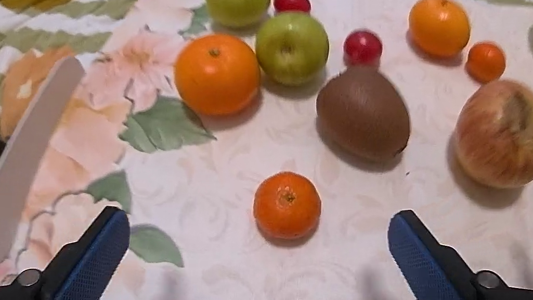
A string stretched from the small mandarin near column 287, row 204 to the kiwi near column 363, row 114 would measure 3 inches.
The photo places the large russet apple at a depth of 6 inches.
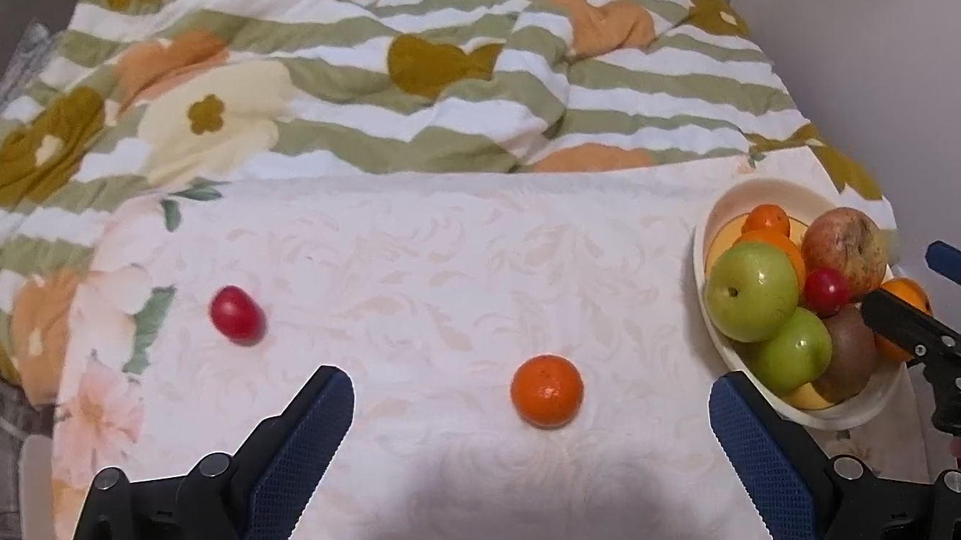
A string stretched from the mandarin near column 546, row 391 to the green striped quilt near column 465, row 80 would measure 19 inches.
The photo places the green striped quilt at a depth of 22 inches.
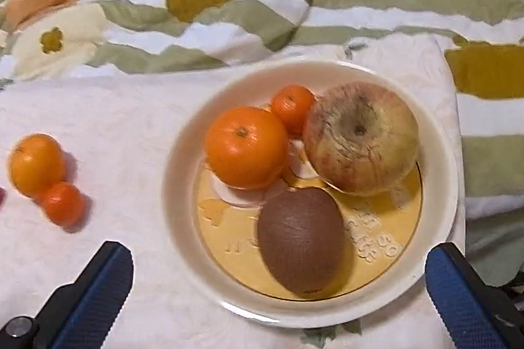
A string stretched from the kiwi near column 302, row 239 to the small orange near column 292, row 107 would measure 4 inches.
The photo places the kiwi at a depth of 8 inches.
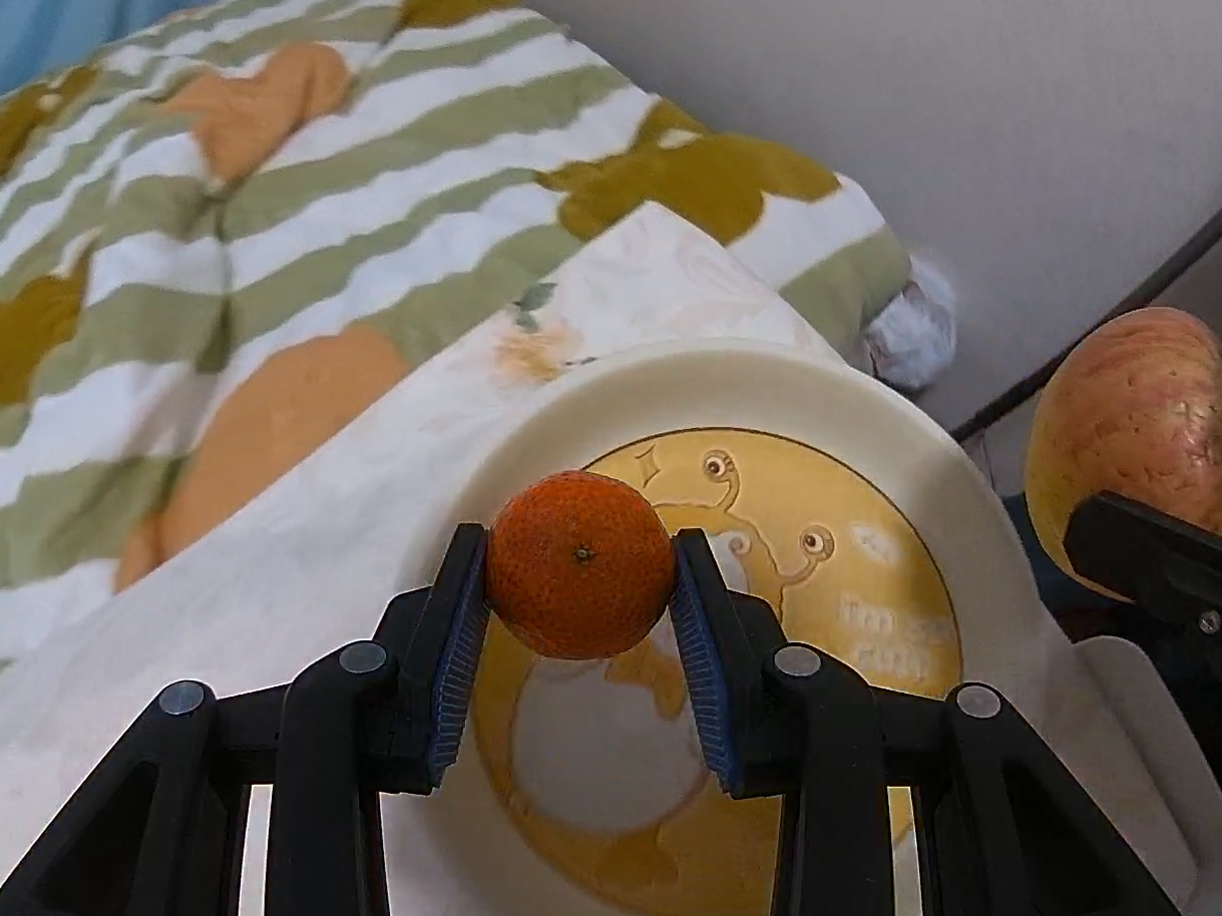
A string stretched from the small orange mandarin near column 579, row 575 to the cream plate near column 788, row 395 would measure 5 inches.
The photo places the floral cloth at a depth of 7 inches.
